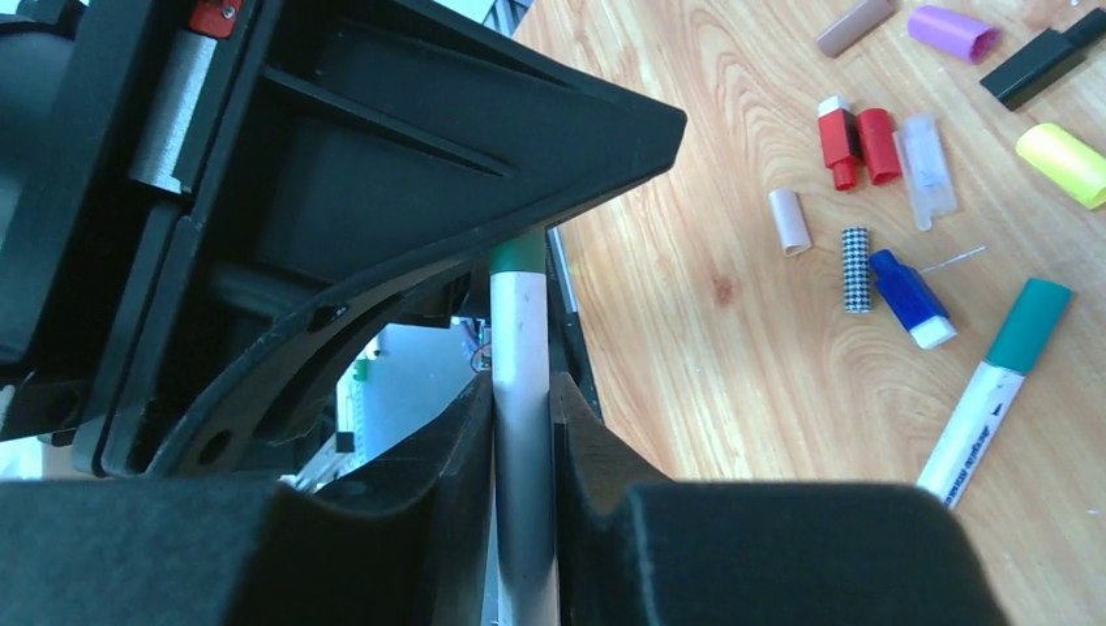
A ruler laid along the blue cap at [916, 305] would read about 0.041m.
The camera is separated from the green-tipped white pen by 0.113m.
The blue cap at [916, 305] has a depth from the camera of 0.207m.
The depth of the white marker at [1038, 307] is 0.179m.
